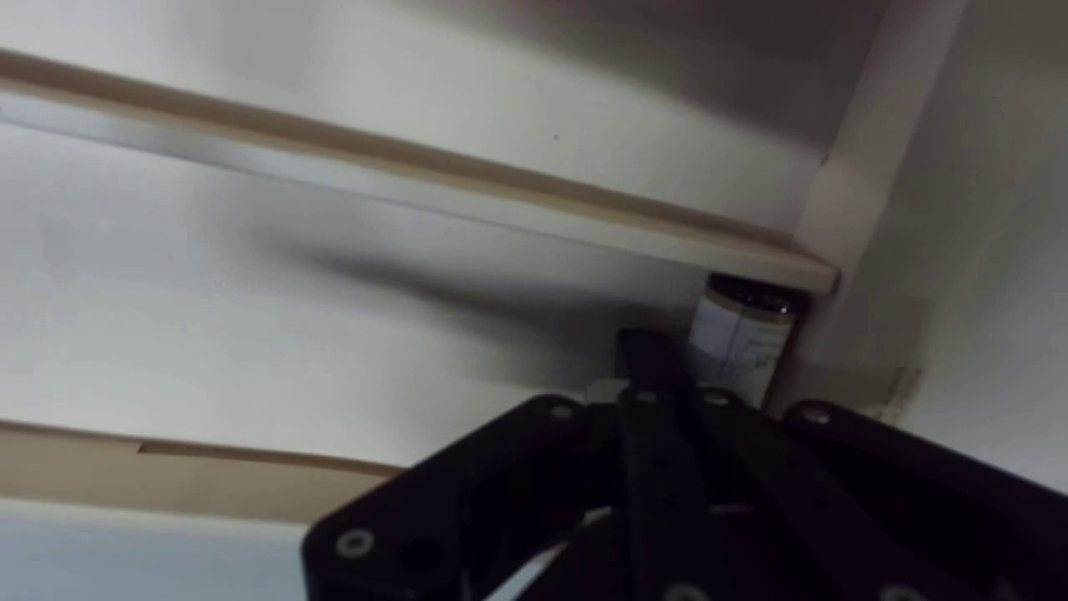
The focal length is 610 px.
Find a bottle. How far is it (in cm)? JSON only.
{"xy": [738, 343], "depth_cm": 15.8}
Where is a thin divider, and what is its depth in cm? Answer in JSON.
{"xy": [468, 183], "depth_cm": 14.8}
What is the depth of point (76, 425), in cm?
16.6
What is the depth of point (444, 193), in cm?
13.9
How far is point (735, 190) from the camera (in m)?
0.168
